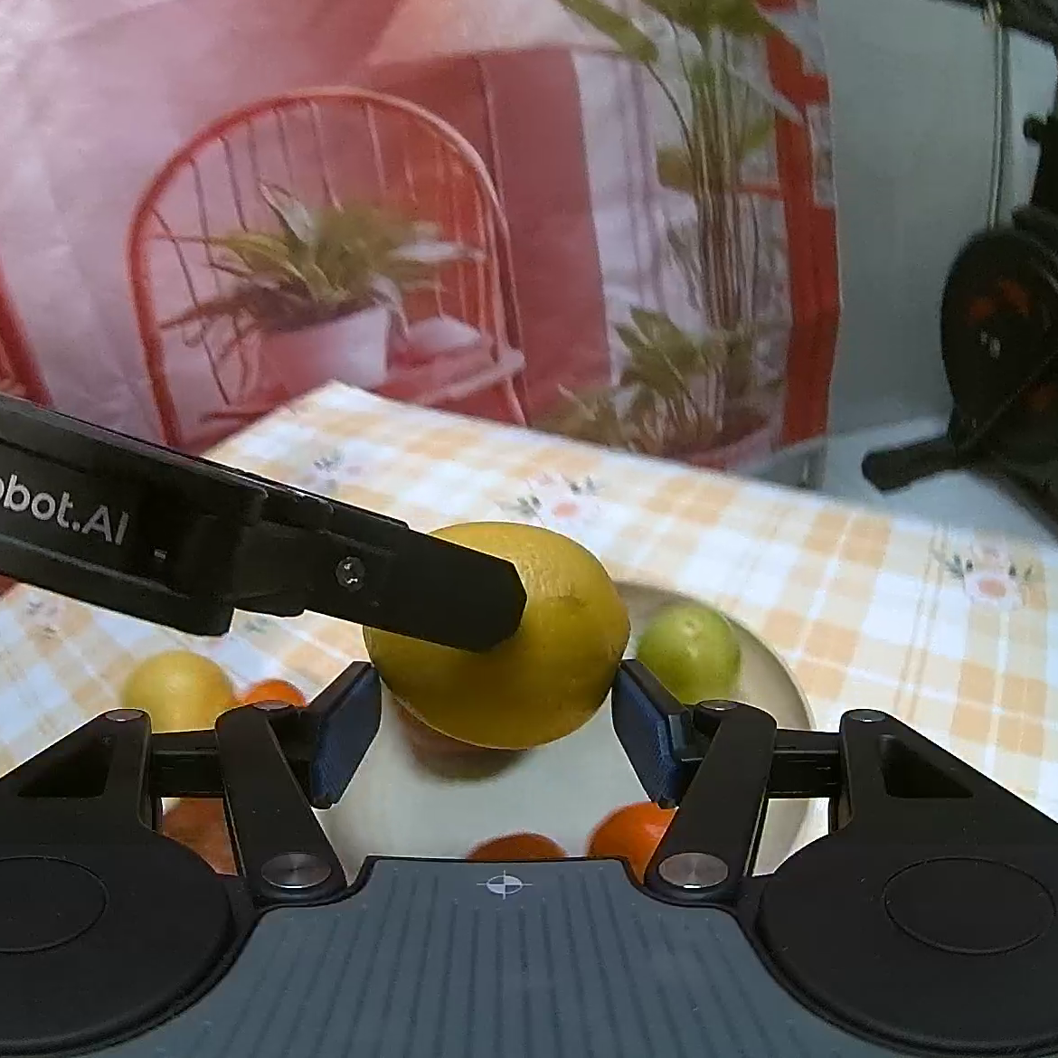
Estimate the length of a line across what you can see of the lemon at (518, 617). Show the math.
Physical span ≈ 4.9 cm
Edges: (436, 730), (574, 541)
Span in the image = √((574 - 436)² + (730 - 541)²) = 234 px
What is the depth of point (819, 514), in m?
0.386
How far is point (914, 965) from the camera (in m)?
0.037
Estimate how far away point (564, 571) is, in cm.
13.4
